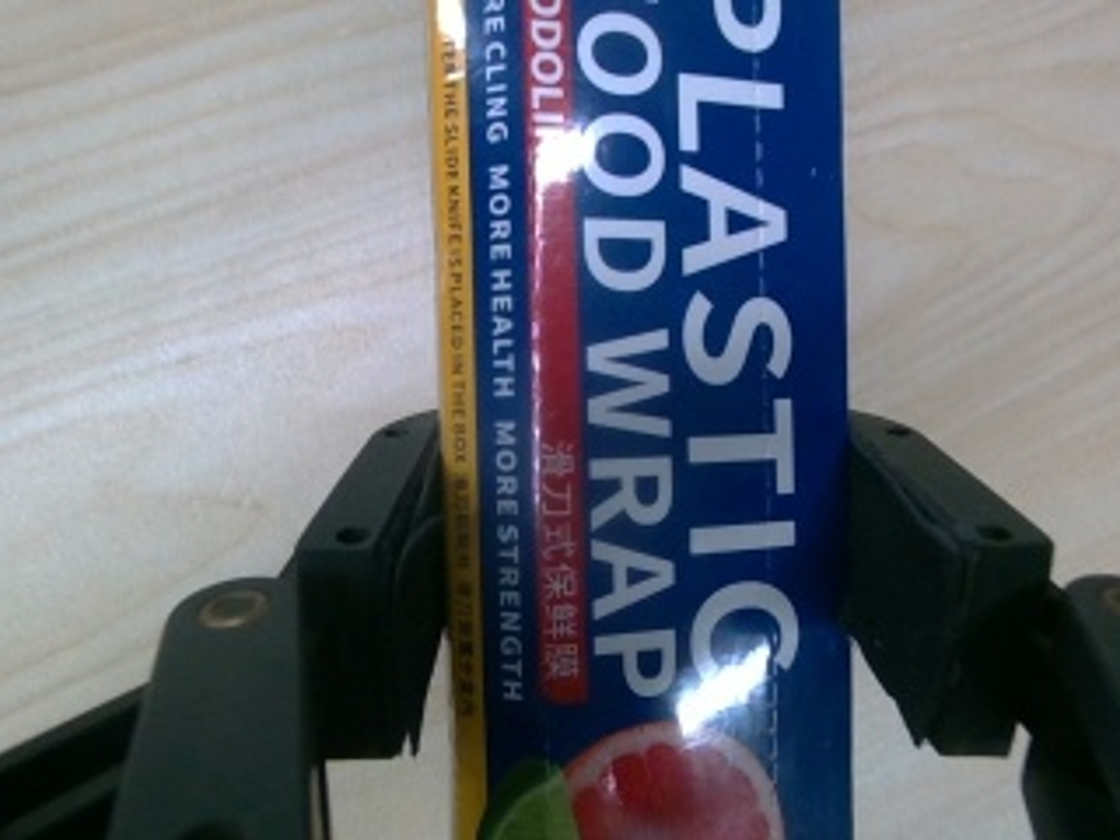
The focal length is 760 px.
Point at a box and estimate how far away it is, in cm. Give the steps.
Pixel: (635, 117)
Opposite edges: (442, 422), (844, 413)
Span in pixels = sqrt((844 - 442)^2 + (422 - 413)^2) = 402 px
Actual span ≈ 4.6 cm
Distance = focal length * actual span / span in pixels = 760 * 4.6 / 402 = 8.7 cm
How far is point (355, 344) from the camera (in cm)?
13.5
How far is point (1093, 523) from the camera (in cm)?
15.6
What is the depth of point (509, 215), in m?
0.08
